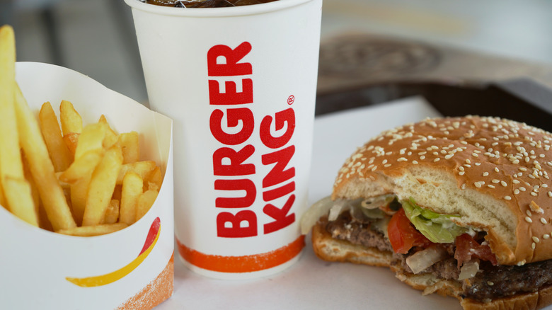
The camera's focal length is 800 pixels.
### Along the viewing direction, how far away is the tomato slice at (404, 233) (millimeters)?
378 mm

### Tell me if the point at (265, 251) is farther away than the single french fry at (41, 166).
yep

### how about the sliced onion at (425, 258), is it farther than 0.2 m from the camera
yep

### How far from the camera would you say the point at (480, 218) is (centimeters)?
35.6 cm

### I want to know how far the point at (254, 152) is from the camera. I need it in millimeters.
362 mm

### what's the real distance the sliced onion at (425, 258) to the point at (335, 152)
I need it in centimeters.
15.0 cm

